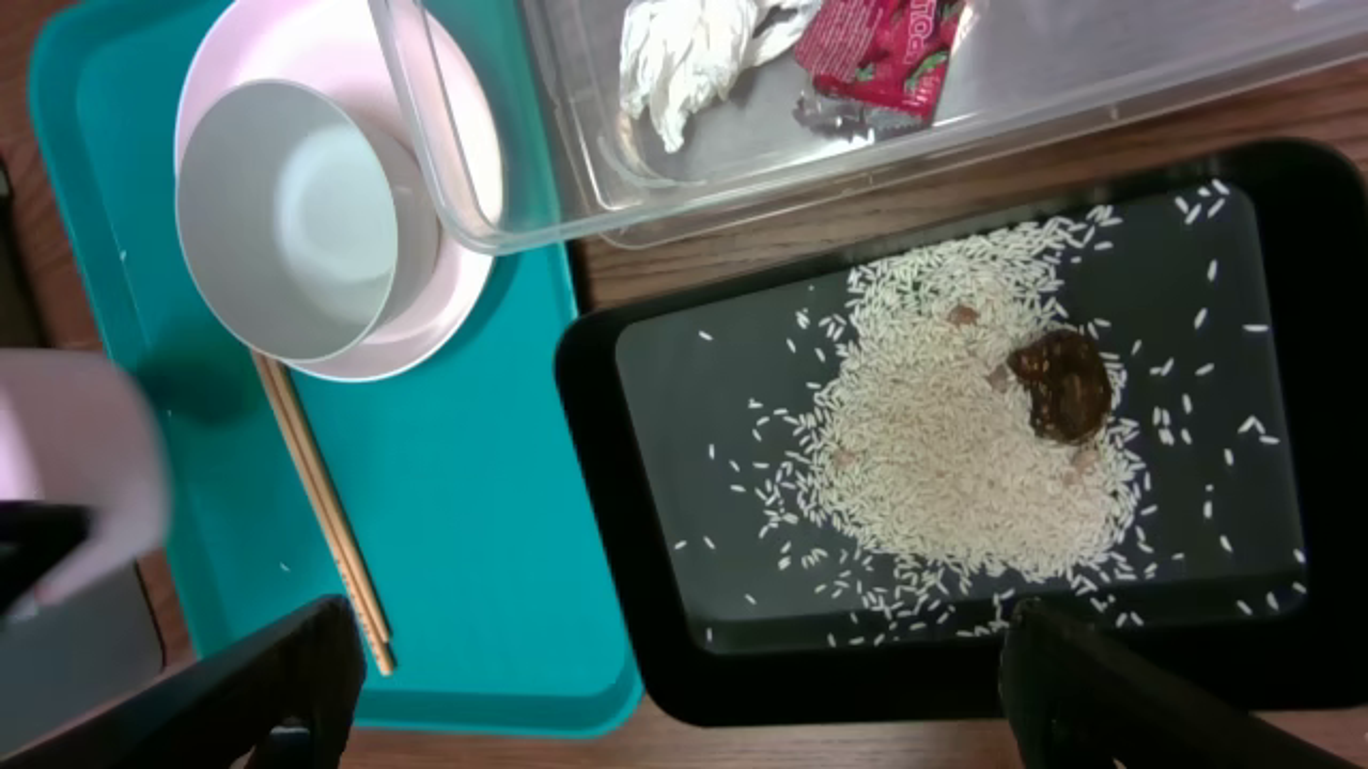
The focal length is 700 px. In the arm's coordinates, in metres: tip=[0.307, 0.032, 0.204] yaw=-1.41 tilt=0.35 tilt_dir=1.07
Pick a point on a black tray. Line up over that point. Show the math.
Black tray: pixel (742, 665)
Going straight down, the gripper lands at: (819, 363)
Gap right in the image ≈ -0.028 m
Gap up in the image ≈ -0.147 m
Image right, in the arm's axes = (cos(yaw), sin(yaw)) = (cos(-1.41), sin(-1.41)) = (0.160, -0.987)
Image up, in the arm's axes = (-sin(yaw), cos(yaw)) = (0.987, 0.160)
Move = gap right × image right + gap up × image up = -0.028 × (0.160, -0.987) + (-0.147) × (0.987, 0.160) = (-0.150, 0.004) m
Goal = tip + move = (0.307, 0.032) + (-0.150, 0.004) = (0.157, 0.036) m
Length of the move = √((-0.150)² + 0.004²) = 0.150 m
Lined up to begin with (within 0.02 m)? 0.150 ≥ 0.02, so no
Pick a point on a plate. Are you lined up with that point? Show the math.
Plate: pixel (302, 41)
Going straight down, the gripper lands at: (819, 363)
Gap right in the image ≈ -0.246 m
Gap up in the image ≈ 0.140 m
Image right, in the arm's axes = (cos(yaw), sin(yaw)) = (cos(-1.41), sin(-1.41)) = (0.160, -0.987)
Image up, in the arm's axes = (-sin(yaw), cos(yaw)) = (0.987, 0.160)
Move = gap right × image right + gap up × image up = -0.246 × (0.160, -0.987) + 0.140 × (0.987, 0.160) = (0.099, 0.265) m
Goal = tip + move = (0.307, 0.032) + (0.099, 0.265) = (0.406, 0.297) m
Length of the move = √(0.099² + 0.265²) = 0.283 m
Lined up (within 0.02 m)? 0.283 ≥ 0.02, so no
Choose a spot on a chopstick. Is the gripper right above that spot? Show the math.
Chopstick: pixel (353, 573)
Going straight down, the gripper lands at: (819, 363)
Gap right in the image ≈ -0.251 m
Gap up in the image ≈ -0.137 m
Image right, in the arm's axes = (cos(yaw), sin(yaw)) = (cos(-1.41), sin(-1.41)) = (0.160, -0.987)
Image up, in the arm's axes = (-sin(yaw), cos(yaw)) = (0.987, 0.160)
Move = gap right × image right + gap up × image up = -0.251 × (0.160, -0.987) + (-0.137) × (0.987, 0.160) = (-0.175, 0.226) m
Goal = tip + move = (0.307, 0.032) + (-0.175, 0.226) = (0.132, 0.258) m
Length of the move = √((-0.175)² + 0.226²) = 0.286 m
Lined up (within 0.02 m)? 0.286 ≥ 0.02, so no
